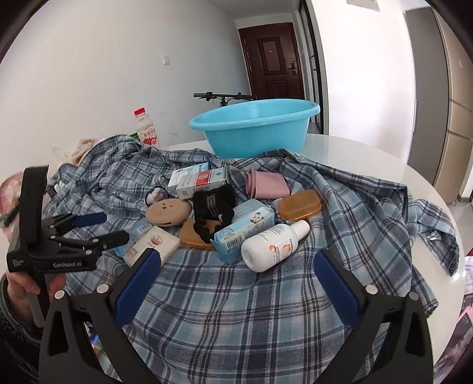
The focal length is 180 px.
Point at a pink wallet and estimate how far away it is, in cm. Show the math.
Location: (262, 184)
Edges: (246, 183), (287, 185)
Size in pixels = √((287 − 246)² + (185 − 183)²) = 41 px
Actual size ≈ 6.8 cm
Distance from the camera = focal length × actual size / size in pixels = 180 × 6.8 / 41 = 29.9 cm
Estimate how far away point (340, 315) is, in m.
0.064
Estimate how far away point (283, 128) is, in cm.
29.8
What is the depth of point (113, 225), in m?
0.312
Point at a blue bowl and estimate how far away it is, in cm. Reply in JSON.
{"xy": [250, 128], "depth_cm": 29.0}
